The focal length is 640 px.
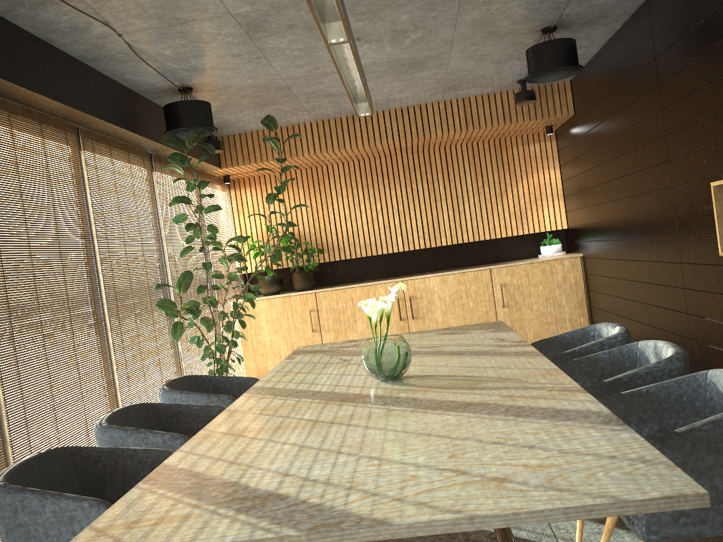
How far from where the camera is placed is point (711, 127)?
4.60m

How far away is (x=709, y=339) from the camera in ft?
16.8

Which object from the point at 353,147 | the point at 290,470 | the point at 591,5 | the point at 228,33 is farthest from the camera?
the point at 353,147

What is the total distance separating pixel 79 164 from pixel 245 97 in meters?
2.08

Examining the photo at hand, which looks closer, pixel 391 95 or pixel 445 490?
pixel 445 490

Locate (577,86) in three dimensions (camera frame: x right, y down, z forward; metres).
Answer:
(2.65, -2.25, 7.77)

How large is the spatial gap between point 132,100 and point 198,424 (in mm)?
3353

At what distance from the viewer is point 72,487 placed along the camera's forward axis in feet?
10.2

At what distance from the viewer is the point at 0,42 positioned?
402cm

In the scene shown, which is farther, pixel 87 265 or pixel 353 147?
pixel 353 147

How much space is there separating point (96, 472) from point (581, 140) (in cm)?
679

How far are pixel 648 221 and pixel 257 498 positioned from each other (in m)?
5.20

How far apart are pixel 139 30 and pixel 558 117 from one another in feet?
17.7

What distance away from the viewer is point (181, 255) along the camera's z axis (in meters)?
6.54

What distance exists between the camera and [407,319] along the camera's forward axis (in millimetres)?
8889

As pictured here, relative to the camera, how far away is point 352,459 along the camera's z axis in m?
2.32

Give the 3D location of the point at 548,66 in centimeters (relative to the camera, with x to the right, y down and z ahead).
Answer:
(167, -183, 567)

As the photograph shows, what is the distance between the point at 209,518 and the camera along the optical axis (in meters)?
1.95

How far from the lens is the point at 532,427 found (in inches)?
94.2

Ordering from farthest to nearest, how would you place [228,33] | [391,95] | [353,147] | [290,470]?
[353,147] > [391,95] > [228,33] > [290,470]

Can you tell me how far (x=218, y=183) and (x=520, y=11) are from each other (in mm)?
5181

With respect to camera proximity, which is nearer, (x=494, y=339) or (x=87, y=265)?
(x=494, y=339)

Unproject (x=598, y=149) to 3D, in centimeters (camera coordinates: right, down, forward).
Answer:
(272, -140, 729)
